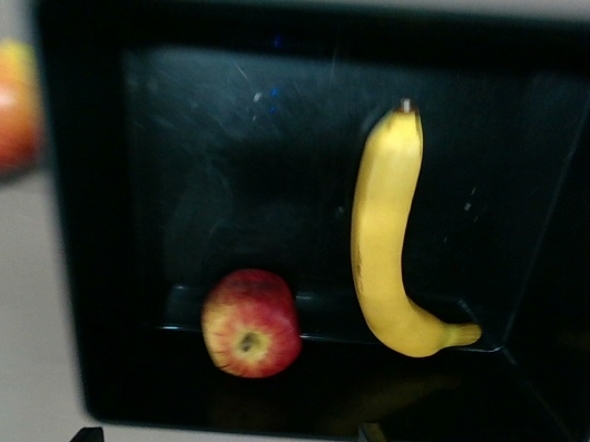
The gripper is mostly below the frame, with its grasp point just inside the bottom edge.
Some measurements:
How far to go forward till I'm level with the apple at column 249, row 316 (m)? ~0.121 m
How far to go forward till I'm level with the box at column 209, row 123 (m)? ~0.138 m
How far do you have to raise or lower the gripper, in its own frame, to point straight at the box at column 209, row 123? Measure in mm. up by 151 mm
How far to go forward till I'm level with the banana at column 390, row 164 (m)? ~0.112 m
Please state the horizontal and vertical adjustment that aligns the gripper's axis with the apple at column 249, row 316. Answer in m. right by 0.002 m; up by 0.022 m
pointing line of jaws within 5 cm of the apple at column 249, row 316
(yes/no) yes
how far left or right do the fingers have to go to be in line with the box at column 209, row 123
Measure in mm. left by 25 mm
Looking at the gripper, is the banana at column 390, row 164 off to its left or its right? right
